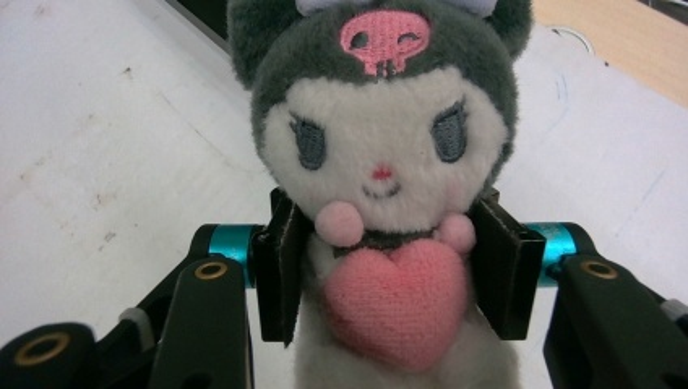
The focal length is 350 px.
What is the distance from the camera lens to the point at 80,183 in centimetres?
27.0

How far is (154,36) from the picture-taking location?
307 mm

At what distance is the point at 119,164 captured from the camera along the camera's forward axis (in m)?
0.272

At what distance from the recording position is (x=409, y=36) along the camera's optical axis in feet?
0.214

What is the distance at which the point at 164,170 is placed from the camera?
26.7cm

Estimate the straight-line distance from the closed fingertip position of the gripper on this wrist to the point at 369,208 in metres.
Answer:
0.039

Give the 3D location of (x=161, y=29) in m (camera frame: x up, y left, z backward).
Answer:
(0.145, 0.161, -0.309)

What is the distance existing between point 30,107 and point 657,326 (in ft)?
1.347

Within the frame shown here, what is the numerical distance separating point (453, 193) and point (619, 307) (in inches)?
1.30

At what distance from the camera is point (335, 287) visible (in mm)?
72

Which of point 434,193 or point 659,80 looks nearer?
point 434,193

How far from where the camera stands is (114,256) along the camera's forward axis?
0.820ft

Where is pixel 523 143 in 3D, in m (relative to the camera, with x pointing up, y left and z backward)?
(0.036, -0.126, -0.247)

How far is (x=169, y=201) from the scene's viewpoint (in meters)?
0.260

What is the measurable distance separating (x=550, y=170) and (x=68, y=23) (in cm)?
42.8

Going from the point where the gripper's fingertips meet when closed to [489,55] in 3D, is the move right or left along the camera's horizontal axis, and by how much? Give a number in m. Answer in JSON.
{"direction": "right", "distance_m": 0.018}

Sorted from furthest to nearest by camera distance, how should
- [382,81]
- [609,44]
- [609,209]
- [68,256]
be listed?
[609,44], [68,256], [609,209], [382,81]

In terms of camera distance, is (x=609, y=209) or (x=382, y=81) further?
(x=609, y=209)

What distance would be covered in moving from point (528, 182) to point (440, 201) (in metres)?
0.196

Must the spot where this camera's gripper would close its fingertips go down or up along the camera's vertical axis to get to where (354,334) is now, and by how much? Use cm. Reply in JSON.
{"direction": "down", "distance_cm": 2.2}

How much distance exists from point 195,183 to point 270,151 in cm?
21.1

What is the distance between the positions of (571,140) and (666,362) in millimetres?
236

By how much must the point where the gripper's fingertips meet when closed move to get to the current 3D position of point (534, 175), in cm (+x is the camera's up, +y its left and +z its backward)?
(1.9, -12.1, -12.7)

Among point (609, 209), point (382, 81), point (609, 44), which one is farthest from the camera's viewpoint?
point (609, 44)

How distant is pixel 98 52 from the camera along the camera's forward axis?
309 mm

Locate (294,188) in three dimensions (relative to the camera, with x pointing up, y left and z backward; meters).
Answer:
(0.001, 0.011, -0.077)

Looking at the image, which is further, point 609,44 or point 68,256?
point 609,44
